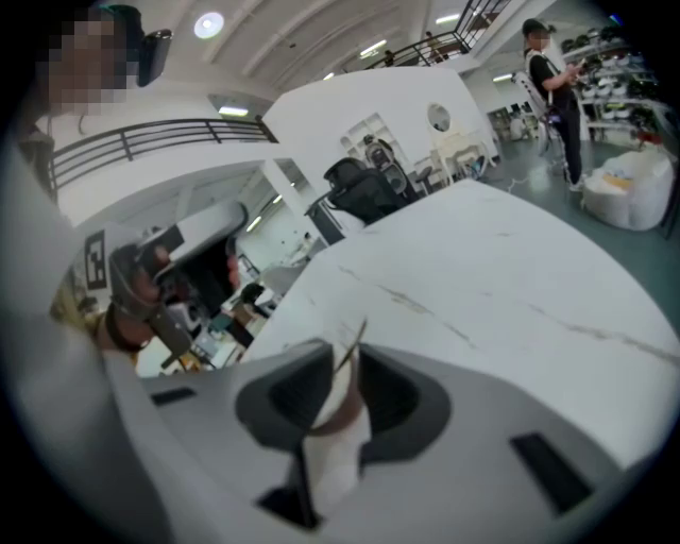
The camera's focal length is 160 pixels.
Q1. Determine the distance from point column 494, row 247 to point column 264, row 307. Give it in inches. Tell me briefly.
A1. The distance of point column 494, row 247 from point column 264, row 307 is about 88.8 in.

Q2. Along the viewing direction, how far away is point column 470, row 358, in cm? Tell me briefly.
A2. From where the picture was taken, point column 470, row 358 is about 10.7 cm away.

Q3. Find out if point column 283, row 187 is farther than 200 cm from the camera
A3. Yes.

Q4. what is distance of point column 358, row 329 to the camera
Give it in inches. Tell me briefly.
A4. The camera is separated from point column 358, row 329 by 8.8 in.

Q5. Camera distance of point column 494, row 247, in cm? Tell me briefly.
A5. Point column 494, row 247 appears at a camera distance of 17.7 cm.

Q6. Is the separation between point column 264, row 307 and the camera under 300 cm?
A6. Yes.

